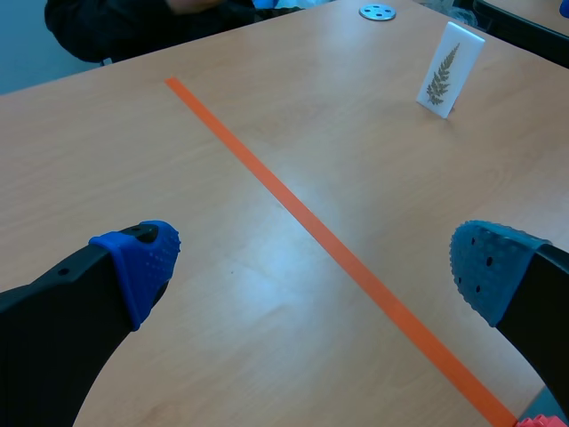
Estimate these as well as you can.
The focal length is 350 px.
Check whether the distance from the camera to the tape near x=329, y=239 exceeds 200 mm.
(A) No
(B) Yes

(B) Yes

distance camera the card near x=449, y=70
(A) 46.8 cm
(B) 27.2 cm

(A) 46.8 cm

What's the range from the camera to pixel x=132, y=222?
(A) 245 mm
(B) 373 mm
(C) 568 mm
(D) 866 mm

(B) 373 mm

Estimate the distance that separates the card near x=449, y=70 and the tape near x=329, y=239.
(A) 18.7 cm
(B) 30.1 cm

(B) 30.1 cm

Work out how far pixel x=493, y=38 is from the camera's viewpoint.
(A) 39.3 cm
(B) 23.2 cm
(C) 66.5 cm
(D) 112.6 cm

(C) 66.5 cm

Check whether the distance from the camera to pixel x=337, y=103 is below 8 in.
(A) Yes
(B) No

(B) No

